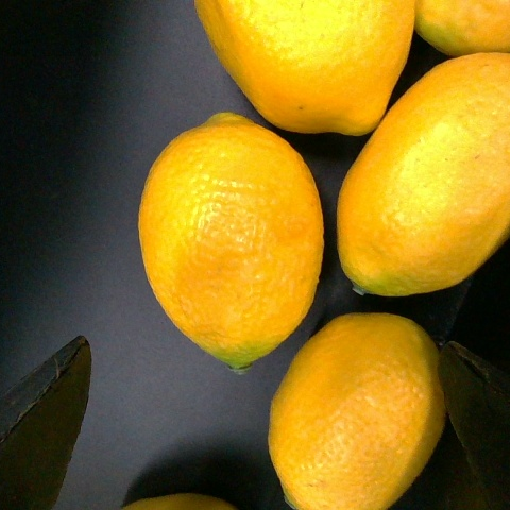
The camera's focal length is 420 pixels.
[request] To tow the smaller plain yellow fruit @ 358,414 toward the nearer side edge of the picture, do you pull it left?
[reply] no
[request] Pushing the lemon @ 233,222 away from the smaller plain yellow fruit @ 358,414: left or right, camera view?
[reply] left
[request] Treating the picture as a map oriented with south at the top, which is further south: the smaller plain yellow fruit @ 358,414 or the lemon?
[reply] the lemon
[request] Suppose a haze effect is added that grows stronger toward the bottom of the picture; which of the lemon or the smaller plain yellow fruit @ 358,414 looks hazier?
[reply] the smaller plain yellow fruit
